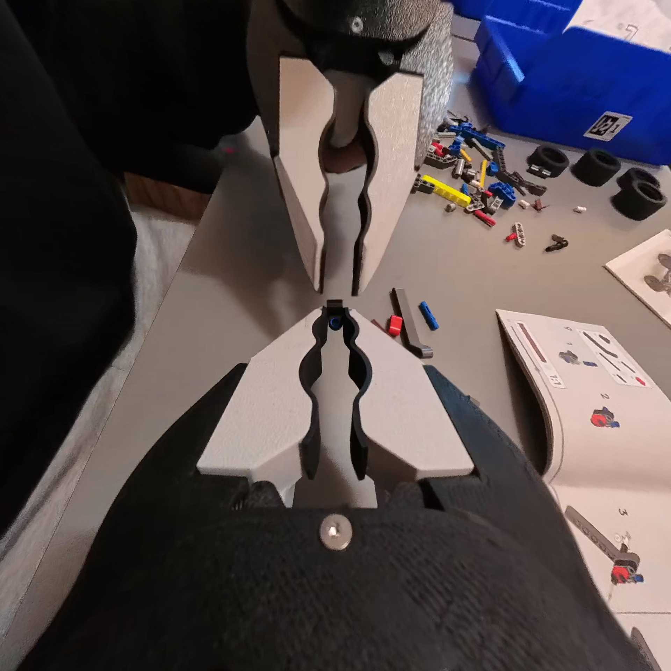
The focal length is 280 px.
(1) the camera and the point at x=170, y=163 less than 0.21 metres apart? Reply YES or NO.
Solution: NO
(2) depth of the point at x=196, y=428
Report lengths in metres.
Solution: About 0.072 metres from the camera.
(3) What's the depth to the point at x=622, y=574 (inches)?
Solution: About 6.3 inches from the camera.
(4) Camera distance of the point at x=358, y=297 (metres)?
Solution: 0.218 metres from the camera.
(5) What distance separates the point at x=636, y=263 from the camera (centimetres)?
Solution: Around 29.2 centimetres.
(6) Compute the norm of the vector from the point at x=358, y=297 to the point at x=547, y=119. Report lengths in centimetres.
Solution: Somewhere around 37.9 centimetres.
